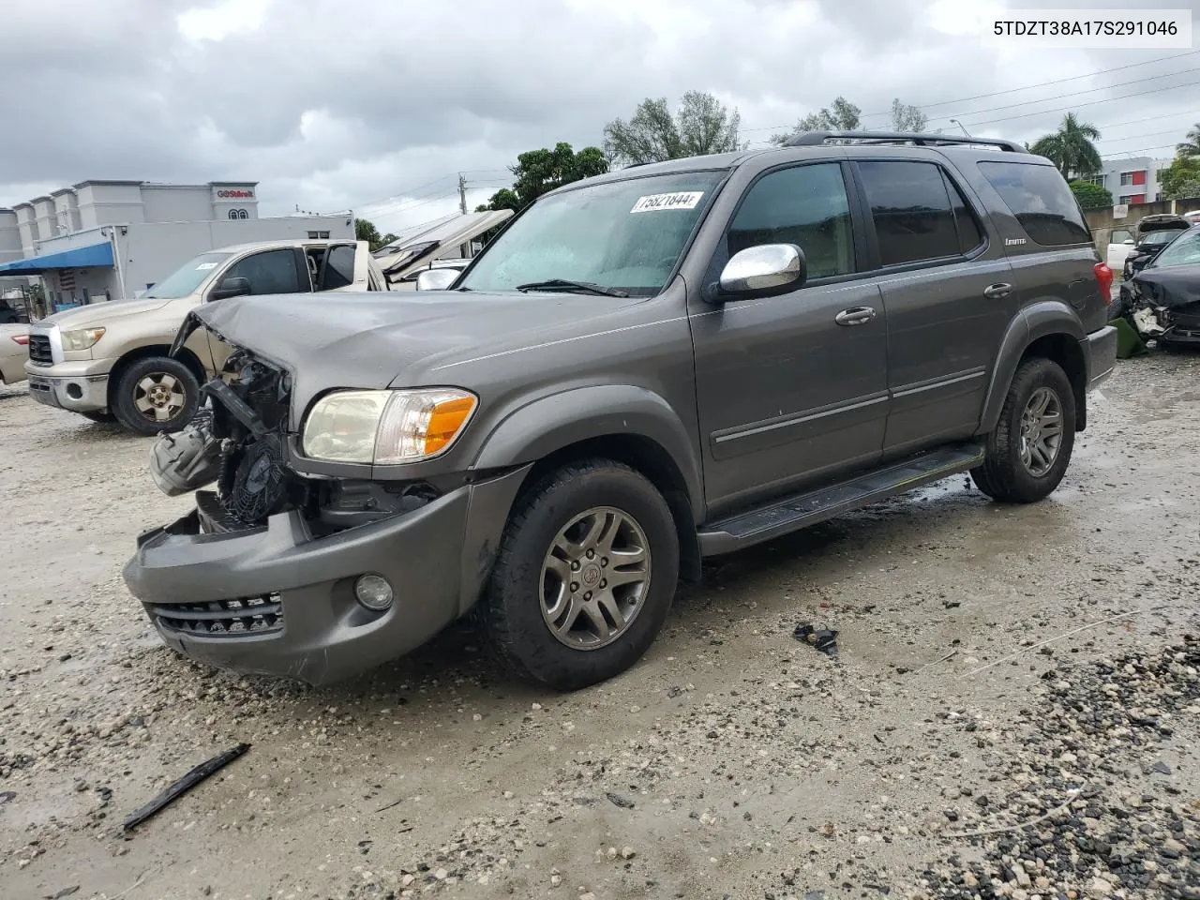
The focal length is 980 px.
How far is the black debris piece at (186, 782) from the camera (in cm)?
287.1
